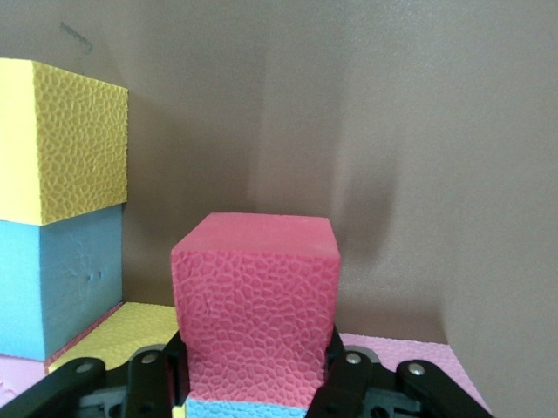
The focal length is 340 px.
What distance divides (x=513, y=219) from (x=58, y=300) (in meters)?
0.214

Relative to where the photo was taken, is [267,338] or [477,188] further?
[477,188]

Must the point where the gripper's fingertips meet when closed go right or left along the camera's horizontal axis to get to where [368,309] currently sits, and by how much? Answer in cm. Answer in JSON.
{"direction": "right", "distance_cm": 5.7}

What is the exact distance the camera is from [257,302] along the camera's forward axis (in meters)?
0.118

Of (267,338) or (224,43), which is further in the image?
(224,43)

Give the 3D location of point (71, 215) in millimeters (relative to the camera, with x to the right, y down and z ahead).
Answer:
(-91, 1, 145)

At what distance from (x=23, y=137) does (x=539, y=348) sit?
0.255 meters

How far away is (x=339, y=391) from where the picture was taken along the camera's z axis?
91mm

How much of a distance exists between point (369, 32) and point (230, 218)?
10.8 centimetres

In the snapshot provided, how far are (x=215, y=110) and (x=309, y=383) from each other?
0.432ft

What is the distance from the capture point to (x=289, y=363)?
0.405 feet

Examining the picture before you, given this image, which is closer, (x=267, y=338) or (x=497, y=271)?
(x=267, y=338)

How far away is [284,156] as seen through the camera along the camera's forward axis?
0.170m

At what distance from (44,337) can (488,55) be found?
0.755 feet

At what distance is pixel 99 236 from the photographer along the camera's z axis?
170mm

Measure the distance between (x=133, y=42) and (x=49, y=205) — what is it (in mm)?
93

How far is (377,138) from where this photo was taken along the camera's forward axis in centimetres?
16.4

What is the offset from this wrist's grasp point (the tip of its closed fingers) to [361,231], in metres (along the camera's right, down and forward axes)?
(0.051, -0.053, 0.009)

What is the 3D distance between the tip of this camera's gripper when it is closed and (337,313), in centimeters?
4.6

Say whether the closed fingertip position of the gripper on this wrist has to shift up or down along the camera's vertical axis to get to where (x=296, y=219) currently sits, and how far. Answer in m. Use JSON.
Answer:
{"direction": "up", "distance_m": 0.059}

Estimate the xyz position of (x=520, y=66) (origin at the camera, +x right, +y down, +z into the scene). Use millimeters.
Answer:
(108, -66, 151)

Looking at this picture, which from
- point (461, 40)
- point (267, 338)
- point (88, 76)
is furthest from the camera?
point (88, 76)

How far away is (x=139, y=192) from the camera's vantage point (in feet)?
0.604

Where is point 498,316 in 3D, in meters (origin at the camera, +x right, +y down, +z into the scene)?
(0.113, 0.054, 0.174)

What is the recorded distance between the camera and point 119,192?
0.177 metres

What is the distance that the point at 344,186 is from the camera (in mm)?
170

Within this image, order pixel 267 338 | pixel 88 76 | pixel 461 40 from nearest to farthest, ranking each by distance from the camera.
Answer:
pixel 267 338 < pixel 461 40 < pixel 88 76
